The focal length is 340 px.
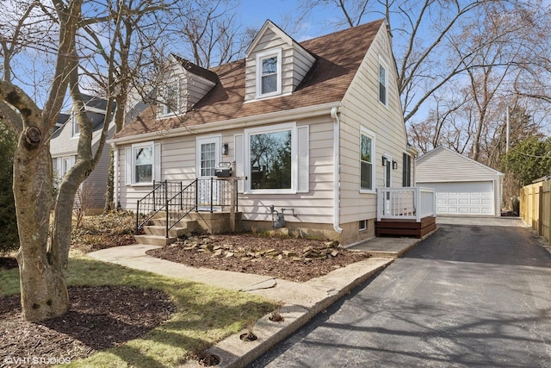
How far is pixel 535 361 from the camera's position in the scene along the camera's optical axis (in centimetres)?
279

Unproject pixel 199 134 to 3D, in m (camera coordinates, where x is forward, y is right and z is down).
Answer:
(10.01, -2.25, -1.45)

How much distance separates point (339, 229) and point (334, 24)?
17.5 m

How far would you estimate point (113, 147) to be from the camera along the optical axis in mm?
12555

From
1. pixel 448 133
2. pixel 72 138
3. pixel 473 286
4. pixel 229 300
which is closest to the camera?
pixel 229 300

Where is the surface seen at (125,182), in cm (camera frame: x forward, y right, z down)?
(1201, -532, -6)

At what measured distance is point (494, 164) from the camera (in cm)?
3162

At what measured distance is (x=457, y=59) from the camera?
65.2ft

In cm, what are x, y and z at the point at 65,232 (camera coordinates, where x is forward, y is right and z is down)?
(358, -221, 51)

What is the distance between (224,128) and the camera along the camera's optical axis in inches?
368

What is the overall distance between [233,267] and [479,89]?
26.4 metres

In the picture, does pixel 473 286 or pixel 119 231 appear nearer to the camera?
pixel 473 286

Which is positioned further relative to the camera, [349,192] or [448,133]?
[448,133]

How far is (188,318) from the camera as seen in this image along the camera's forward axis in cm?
338

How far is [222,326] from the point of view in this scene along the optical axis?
3197 mm

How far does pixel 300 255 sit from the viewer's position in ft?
21.0

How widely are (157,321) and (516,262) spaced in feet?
21.8

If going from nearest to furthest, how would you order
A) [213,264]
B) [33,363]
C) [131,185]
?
[33,363] < [213,264] < [131,185]

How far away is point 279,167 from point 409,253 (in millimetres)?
3609

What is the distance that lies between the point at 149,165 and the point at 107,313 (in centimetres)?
851

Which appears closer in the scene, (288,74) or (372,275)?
(372,275)

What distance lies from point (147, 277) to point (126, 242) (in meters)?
3.87

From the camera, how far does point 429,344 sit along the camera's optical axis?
3.10 m
